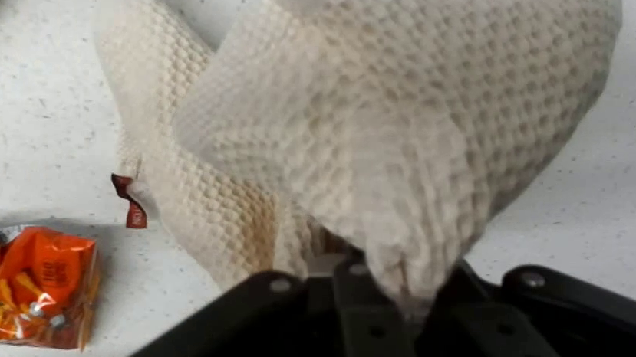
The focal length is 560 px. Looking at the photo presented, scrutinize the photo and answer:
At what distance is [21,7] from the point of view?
0.279 m

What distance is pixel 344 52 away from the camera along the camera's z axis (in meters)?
0.133

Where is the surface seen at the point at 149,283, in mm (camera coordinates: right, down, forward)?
(-116, 73, 375)

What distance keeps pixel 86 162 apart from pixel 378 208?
251 mm

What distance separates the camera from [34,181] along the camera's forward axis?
326 millimetres

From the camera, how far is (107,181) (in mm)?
334

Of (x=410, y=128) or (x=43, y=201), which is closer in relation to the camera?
(x=410, y=128)

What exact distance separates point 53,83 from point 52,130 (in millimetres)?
29

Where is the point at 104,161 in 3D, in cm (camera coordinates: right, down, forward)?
(-12.9, -1.0, 32.7)

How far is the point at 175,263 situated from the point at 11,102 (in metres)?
0.144

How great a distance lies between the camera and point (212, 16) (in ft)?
0.978

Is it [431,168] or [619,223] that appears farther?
[619,223]

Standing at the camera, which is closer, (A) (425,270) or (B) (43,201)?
(A) (425,270)

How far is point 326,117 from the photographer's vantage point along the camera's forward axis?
13.4cm

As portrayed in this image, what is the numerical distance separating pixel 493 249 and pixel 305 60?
308mm

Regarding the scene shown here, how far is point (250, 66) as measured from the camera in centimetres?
14.6

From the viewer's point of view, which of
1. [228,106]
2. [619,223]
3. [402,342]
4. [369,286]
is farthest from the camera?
[619,223]

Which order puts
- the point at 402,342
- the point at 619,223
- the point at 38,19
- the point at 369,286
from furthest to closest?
the point at 619,223
the point at 38,19
the point at 369,286
the point at 402,342

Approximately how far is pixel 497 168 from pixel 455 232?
0.72 inches

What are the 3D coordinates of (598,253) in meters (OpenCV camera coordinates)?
(0.200, 0.055, 0.423)

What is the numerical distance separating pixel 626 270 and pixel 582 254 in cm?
4.1

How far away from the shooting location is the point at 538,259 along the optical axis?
1.368 ft

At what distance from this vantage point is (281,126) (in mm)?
137
